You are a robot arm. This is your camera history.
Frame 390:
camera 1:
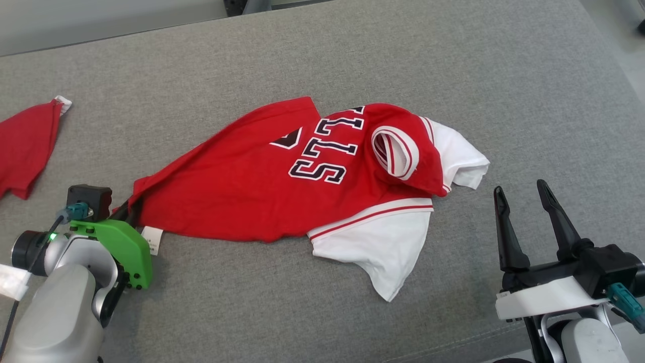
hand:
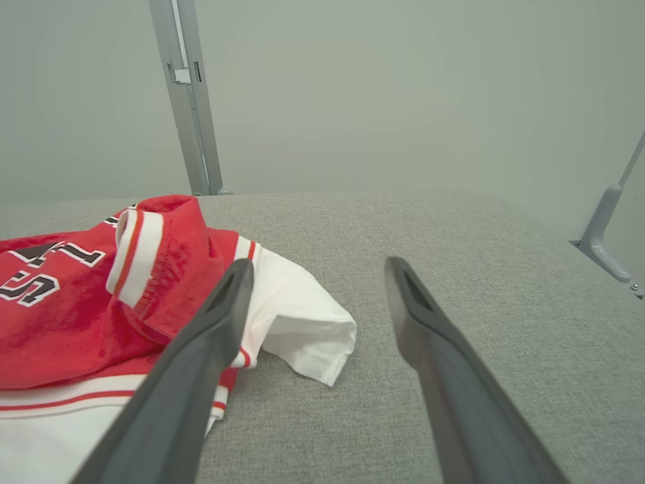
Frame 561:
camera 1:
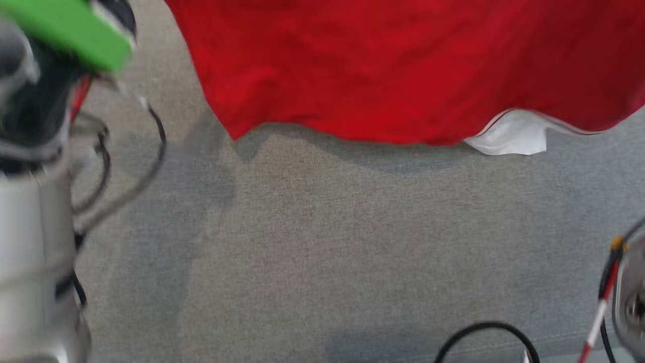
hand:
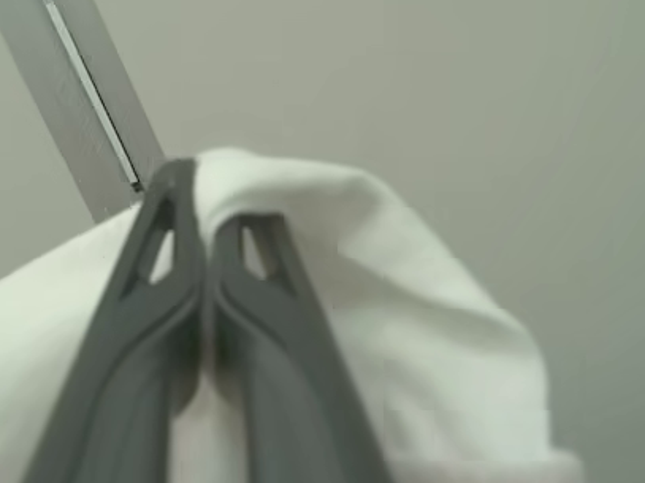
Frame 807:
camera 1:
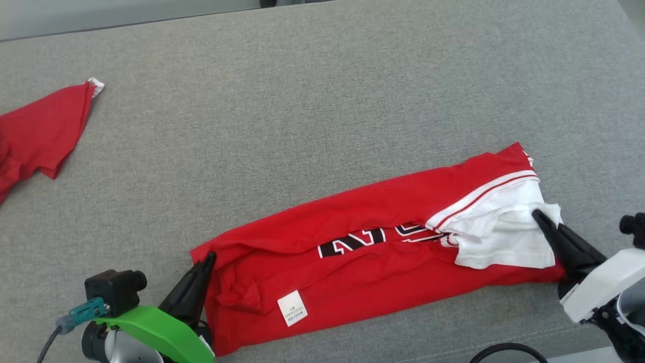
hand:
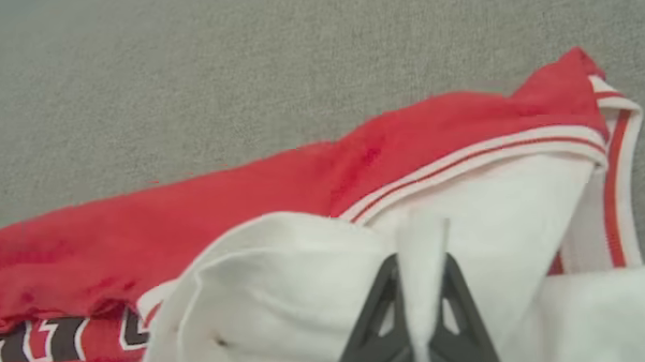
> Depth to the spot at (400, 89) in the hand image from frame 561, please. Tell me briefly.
57.2 cm.
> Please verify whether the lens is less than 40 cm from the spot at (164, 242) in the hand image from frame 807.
yes
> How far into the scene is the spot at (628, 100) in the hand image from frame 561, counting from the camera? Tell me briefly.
It's roughly 56.1 cm from the lens.
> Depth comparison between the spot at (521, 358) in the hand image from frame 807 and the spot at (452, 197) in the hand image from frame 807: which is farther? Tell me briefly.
It would be the spot at (452, 197) in the hand image from frame 807.
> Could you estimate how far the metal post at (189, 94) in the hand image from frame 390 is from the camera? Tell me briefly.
About 64.1 cm.
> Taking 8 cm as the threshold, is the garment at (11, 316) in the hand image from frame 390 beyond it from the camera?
yes
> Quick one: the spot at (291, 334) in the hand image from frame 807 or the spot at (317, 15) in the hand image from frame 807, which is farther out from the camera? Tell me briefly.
The spot at (317, 15) in the hand image from frame 807 is farther.
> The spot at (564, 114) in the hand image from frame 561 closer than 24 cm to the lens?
no
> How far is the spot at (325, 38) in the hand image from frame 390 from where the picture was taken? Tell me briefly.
Roughly 60.9 cm from the viewpoint.
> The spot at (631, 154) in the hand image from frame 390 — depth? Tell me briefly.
Roughly 76.8 cm.
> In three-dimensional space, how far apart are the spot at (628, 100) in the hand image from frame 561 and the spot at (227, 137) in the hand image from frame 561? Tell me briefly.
About 27.9 cm apart.
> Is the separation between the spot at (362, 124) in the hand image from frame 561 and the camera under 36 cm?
no
